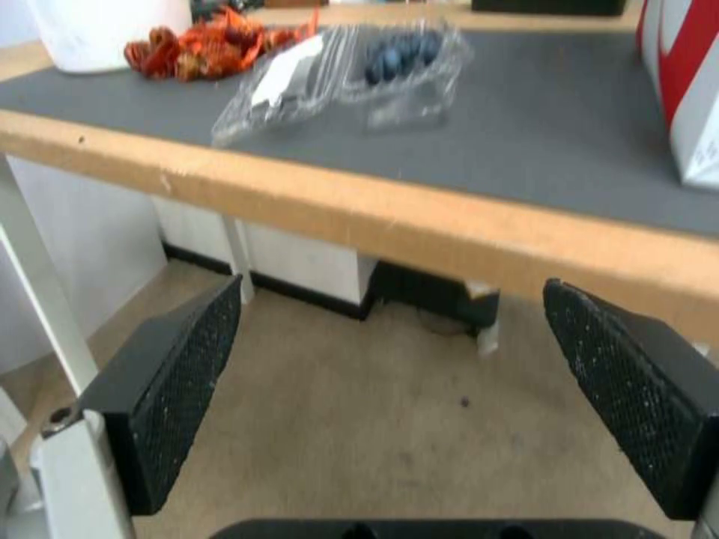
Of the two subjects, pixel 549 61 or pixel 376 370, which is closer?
pixel 549 61

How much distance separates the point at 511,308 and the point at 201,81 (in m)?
1.112

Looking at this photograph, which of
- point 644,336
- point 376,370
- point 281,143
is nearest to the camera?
point 644,336

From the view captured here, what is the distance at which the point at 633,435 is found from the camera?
3.29 inches

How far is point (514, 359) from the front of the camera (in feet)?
3.617

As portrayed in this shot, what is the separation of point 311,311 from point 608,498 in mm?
925

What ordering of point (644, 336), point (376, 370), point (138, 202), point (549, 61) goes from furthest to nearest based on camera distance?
point (138, 202), point (376, 370), point (549, 61), point (644, 336)

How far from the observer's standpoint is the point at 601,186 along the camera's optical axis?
0.705ft

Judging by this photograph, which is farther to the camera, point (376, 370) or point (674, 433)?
point (376, 370)

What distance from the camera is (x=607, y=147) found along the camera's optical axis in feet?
0.810

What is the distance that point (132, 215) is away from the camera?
1.433 meters

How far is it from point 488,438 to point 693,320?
0.866 meters

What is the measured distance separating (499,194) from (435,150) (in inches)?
2.37

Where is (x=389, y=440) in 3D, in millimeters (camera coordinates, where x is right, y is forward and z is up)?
(77, 965, -334)

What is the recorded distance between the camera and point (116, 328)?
1359 millimetres

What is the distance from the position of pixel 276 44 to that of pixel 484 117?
271mm

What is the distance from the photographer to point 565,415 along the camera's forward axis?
978mm

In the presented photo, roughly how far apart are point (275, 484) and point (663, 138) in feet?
2.983

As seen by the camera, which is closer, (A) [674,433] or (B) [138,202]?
(A) [674,433]

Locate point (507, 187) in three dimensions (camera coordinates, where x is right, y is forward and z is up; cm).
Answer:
(8.9, 21.9, 3.9)

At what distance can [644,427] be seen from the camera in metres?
0.080

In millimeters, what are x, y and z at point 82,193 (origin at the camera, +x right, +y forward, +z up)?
(-944, 1216, 204)

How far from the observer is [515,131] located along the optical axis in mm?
273
